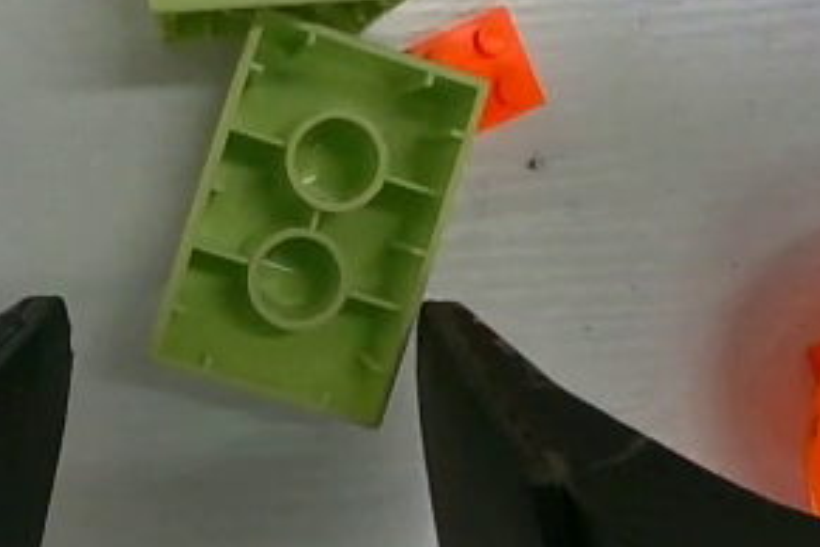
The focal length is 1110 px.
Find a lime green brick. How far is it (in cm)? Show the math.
Position in the image: (345, 133)
Edge pixels: (262, 392), (373, 46)
Apparent span = sqrt((373 - 262)**2 + (392 - 46)**2) = 363 px
Actual span ~ 4.6 cm
Depth = focal length * actual span / apparent span = 1110 * 4.6 / 363 = 14.1 cm
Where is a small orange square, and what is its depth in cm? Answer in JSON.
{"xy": [483, 46], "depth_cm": 16.2}
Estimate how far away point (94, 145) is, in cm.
16.0
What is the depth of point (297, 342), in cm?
14.2
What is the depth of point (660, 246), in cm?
16.9
